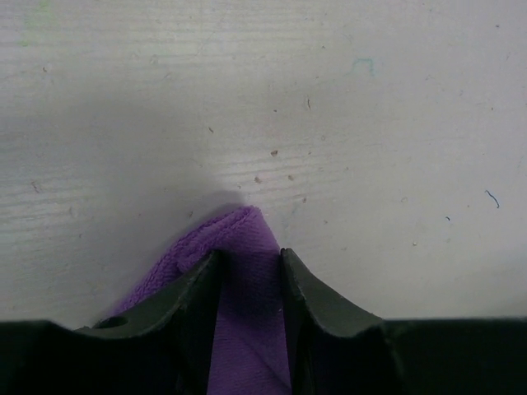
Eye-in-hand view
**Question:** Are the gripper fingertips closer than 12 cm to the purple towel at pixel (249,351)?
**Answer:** Yes

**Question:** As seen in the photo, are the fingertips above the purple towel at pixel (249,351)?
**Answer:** Yes

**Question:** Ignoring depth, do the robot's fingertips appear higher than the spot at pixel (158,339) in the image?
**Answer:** Yes

